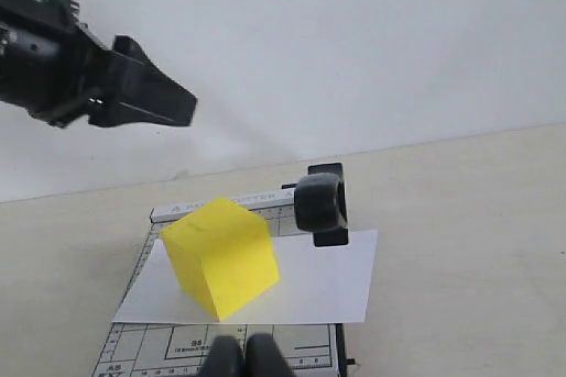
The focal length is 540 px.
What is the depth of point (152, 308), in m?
0.45
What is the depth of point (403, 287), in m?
0.46
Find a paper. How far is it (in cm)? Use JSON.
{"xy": [326, 281], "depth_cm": 42.4}
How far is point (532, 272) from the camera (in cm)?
43.8
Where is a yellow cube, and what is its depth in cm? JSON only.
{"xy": [218, 246], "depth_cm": 39.0}
